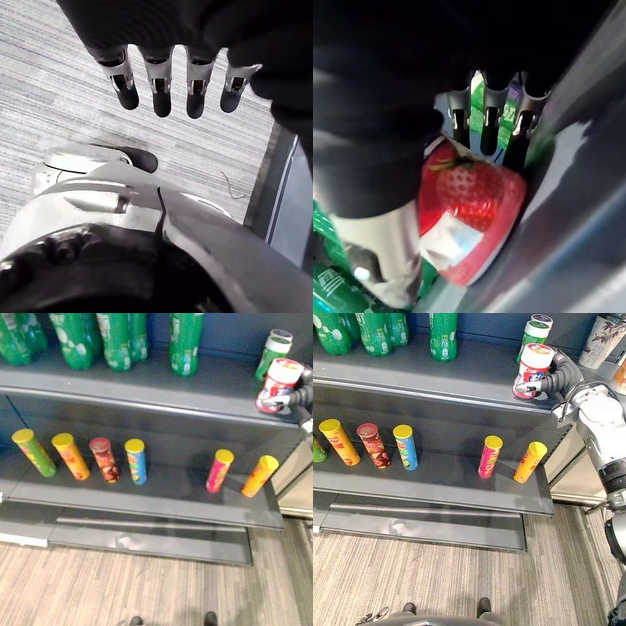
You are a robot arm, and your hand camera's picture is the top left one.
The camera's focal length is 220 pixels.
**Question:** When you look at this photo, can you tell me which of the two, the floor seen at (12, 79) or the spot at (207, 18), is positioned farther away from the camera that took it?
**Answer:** the floor seen at (12, 79)

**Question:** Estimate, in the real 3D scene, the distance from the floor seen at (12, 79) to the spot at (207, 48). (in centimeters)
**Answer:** 61.5 centimeters

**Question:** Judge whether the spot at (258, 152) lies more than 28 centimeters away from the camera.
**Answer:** yes

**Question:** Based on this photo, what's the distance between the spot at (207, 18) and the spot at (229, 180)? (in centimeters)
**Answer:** 59.8 centimeters

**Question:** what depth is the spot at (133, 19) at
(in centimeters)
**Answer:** 7.9 centimeters

